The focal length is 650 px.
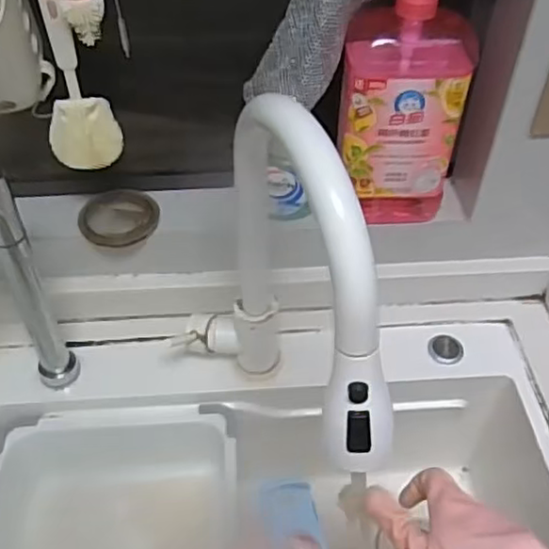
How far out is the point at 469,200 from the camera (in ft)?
2.270

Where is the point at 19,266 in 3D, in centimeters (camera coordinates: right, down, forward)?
(-22.9, -0.7, 58.5)

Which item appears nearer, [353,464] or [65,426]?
[353,464]

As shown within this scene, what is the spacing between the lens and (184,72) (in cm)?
70.2

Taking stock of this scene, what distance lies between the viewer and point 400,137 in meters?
0.610

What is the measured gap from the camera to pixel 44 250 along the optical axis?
70.2 centimetres

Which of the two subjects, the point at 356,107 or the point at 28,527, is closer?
the point at 356,107

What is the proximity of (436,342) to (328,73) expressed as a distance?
13.00 inches

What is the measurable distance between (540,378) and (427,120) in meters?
0.324

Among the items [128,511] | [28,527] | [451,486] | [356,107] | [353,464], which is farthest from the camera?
[128,511]

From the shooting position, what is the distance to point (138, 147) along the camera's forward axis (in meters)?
0.723

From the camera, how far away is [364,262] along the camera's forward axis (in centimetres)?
37.0

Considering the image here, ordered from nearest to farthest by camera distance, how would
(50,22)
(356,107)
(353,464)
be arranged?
(353,464) → (50,22) → (356,107)

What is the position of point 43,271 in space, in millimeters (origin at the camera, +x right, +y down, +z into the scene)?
(-250, -3, 704)

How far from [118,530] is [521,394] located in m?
0.481

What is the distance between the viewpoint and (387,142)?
614mm

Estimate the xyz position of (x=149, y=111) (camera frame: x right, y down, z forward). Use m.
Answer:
(-0.139, -0.180, 0.712)

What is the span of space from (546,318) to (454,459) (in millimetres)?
233

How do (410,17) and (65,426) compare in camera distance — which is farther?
(65,426)

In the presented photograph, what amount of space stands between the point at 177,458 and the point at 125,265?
0.248 metres

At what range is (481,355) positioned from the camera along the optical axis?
0.718 meters

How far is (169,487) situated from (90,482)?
98 mm

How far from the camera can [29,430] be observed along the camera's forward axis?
694 mm
